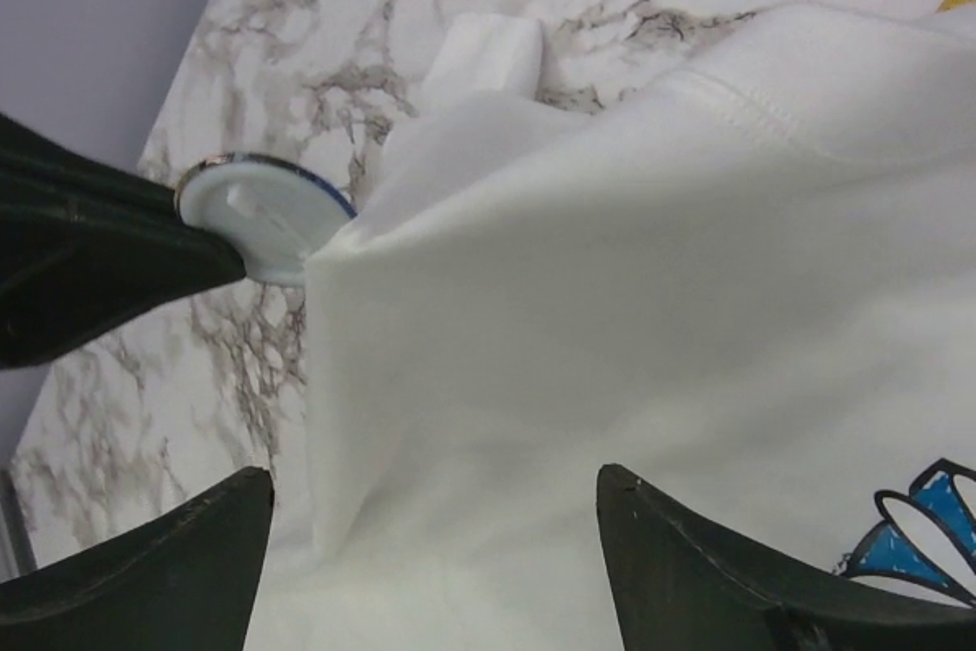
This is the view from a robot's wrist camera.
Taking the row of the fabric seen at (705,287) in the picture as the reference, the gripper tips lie below it.
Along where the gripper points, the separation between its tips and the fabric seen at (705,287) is 10.2 cm.
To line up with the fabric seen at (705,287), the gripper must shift right.
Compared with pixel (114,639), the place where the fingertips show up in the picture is higher.
